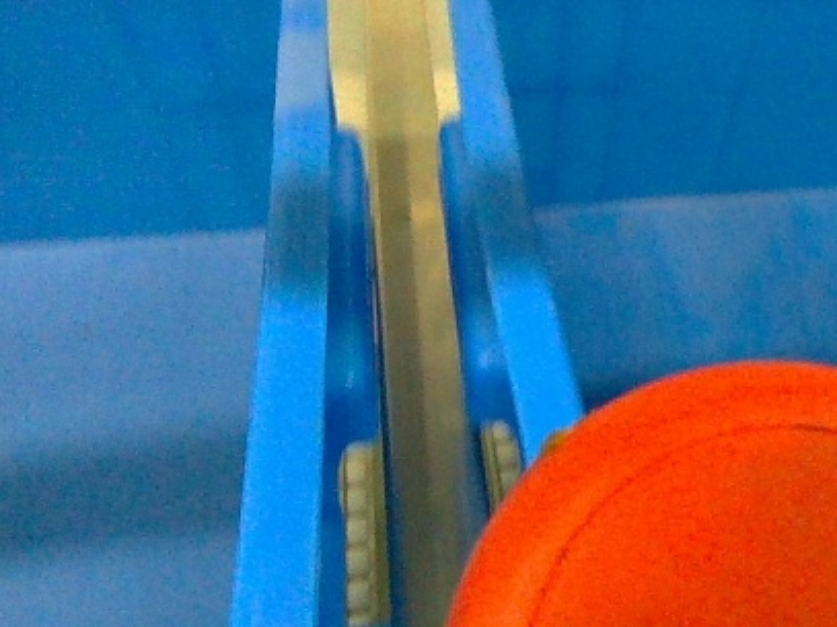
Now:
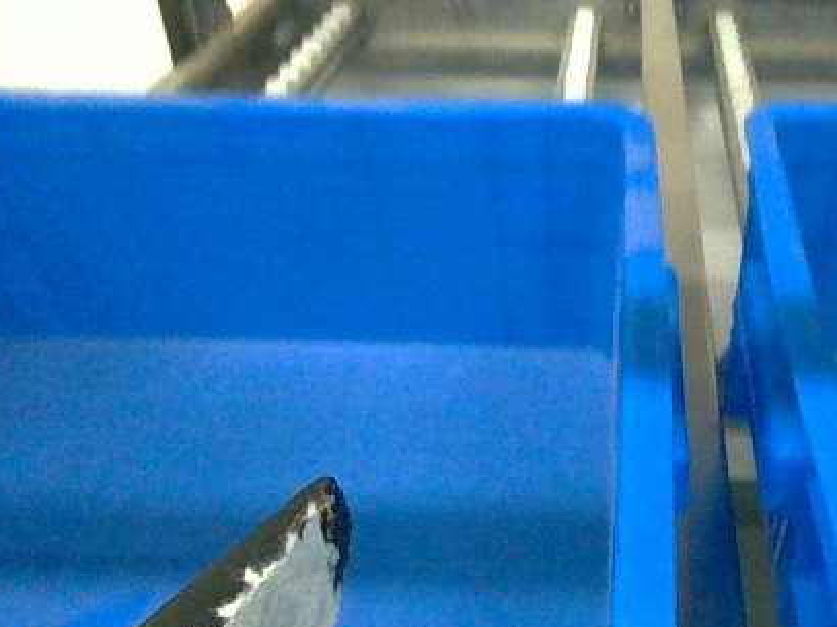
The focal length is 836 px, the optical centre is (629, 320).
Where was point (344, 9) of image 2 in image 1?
out of view
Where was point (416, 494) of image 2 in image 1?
[87, 429]
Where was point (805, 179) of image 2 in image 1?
[526, 9]
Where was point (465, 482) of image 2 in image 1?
[152, 406]
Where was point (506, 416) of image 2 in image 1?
[200, 319]
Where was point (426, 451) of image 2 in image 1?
[97, 374]
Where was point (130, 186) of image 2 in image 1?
out of view
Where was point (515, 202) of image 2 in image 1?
[158, 52]
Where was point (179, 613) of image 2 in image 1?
on the gripper
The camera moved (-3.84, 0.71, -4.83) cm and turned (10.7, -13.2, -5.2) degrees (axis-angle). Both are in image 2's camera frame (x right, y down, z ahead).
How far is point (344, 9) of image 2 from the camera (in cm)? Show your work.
Same point in image 1: out of view, so can't triangulate
Depth by eye ≈ 90.8 cm
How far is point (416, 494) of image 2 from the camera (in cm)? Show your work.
Same point in image 1: (87, 429)
Lens distortion: small
Without the rotation = (87, 429) rotated by (-10.7, 13.2, 5.2) degrees = (302, 534)
Disparity in x = 302 - 416 = -114 px
Pixels from centre = 302 - 629 = -327 px
Depth = (focal length · move right - pixels from centre · move ahead) / disparity = (836 · (-3.84) - (-327) · (-4.83)) / (-114) = (-3210.24 - 1579.41) / (-114) = -4789.65 / (-114) = 42.0 cm
